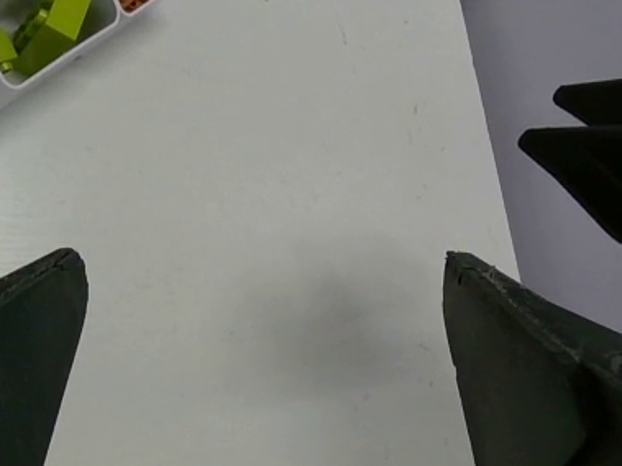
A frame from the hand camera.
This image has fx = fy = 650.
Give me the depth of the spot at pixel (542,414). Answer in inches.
3.7

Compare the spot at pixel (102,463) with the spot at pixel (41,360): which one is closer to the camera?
spot at pixel (41,360)

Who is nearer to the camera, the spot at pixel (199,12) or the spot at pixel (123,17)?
spot at pixel (123,17)

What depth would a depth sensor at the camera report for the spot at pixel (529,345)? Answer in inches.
3.9

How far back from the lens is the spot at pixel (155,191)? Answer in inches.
18.4

